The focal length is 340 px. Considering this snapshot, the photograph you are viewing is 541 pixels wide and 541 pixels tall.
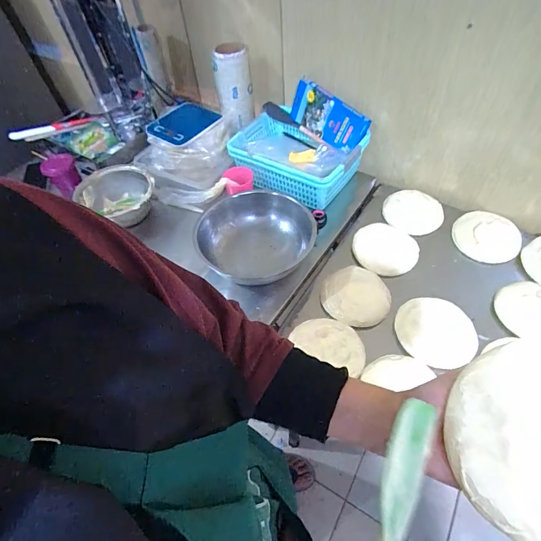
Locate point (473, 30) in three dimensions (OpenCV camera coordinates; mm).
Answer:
(371, -438, 628)

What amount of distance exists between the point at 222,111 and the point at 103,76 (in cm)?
43.4

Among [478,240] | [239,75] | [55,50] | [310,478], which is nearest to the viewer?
[478,240]

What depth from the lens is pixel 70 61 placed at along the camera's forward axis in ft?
4.483

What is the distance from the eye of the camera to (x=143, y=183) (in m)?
0.912

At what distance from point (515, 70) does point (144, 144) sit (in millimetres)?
857

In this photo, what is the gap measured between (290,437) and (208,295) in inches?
40.78

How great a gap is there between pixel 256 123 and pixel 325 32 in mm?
265

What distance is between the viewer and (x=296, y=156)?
34.58 inches

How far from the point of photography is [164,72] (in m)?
0.994

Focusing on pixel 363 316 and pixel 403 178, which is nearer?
pixel 363 316

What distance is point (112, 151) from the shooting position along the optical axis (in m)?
0.959

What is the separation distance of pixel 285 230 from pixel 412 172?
399mm

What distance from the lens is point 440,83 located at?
0.726 m

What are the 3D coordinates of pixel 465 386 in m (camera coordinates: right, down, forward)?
(0.156, 0.093, 0.274)

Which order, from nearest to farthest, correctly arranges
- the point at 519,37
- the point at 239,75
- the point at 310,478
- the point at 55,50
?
the point at 519,37 → the point at 239,75 → the point at 310,478 → the point at 55,50

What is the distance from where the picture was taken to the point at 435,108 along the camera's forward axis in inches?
30.35

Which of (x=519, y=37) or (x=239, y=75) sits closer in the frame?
(x=519, y=37)

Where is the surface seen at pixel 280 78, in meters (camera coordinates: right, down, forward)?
(0.031, -0.580, 1.038)

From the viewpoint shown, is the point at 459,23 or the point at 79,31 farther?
the point at 79,31

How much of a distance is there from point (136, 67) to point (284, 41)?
0.433 m

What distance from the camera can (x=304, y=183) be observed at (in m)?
0.810

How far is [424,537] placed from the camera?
100.7cm
